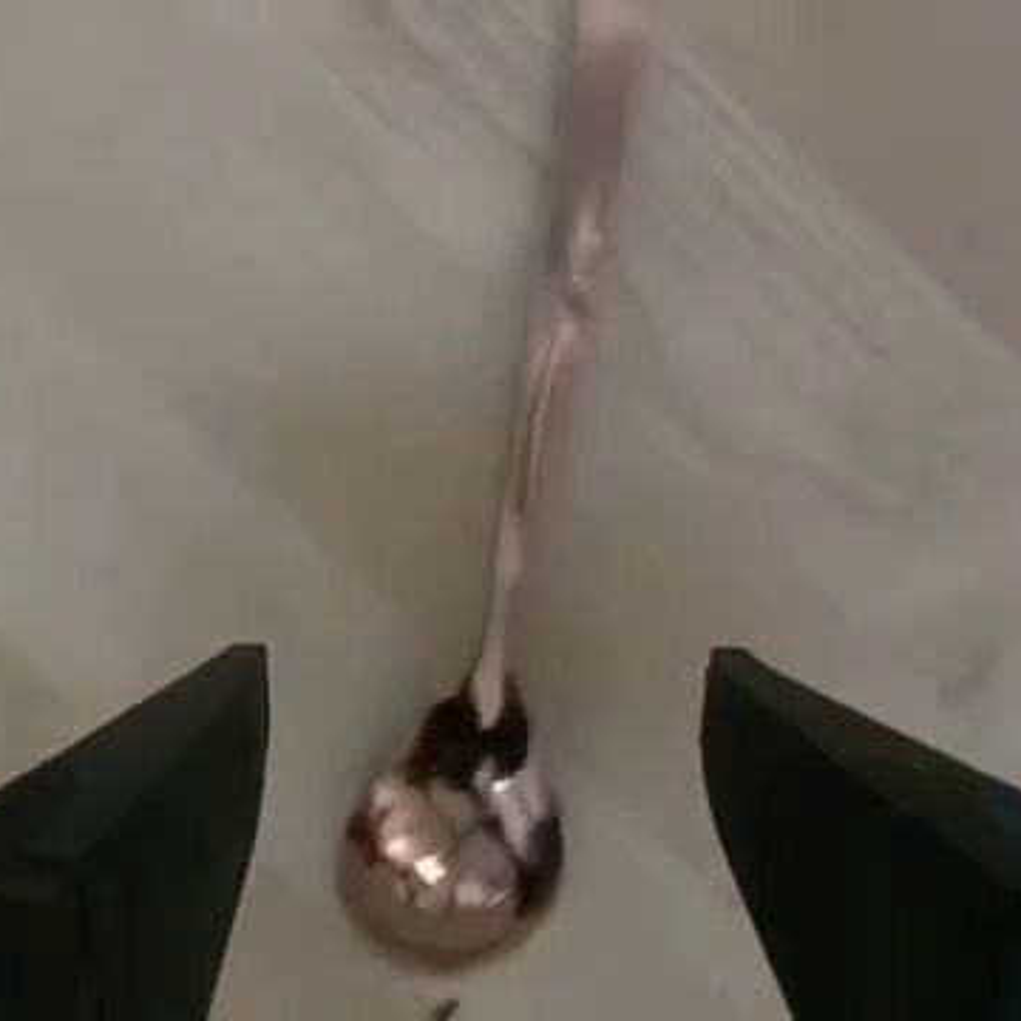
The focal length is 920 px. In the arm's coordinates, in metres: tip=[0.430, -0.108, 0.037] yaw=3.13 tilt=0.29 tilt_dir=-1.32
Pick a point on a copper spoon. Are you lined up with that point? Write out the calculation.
Copper spoon: at (475, 767)
Going straight down, the gripper lands at: (476, 609)
Error right in the image ≈ -0.001 m
Error up in the image ≈ -0.027 m
Image right, in the arm's axes = (cos(yaw), sin(yaw)) = (cos(3.13), sin(3.13)) = (-1.000, 0.012)
Image up, in the arm's axes = (-sin(yaw), cos(yaw)) = (-0.012, -1.000)
Move = error right · image right + error up · image up = -0.001 · (-1.000, 0.012) + (-0.027) · (-0.012, -1.000) = (0.001, 0.027) m
Target = tip + move = (0.430, -0.108) + (0.001, 0.027) = (0.431, -0.081) m
Length of the move = √(0.001² + 0.027²) = 0.027 m
Lined up (within 0.02 m)? 0.027 ≥ 0.02, so no
